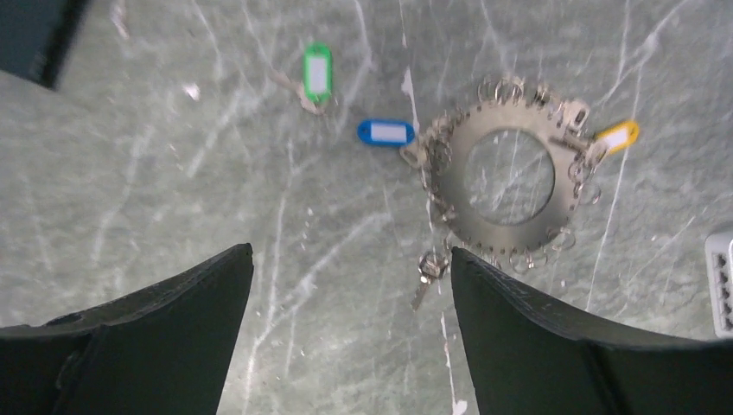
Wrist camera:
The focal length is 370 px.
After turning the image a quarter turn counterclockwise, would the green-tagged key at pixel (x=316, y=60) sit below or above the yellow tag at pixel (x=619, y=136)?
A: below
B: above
A
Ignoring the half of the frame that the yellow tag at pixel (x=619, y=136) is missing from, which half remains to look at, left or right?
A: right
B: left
A
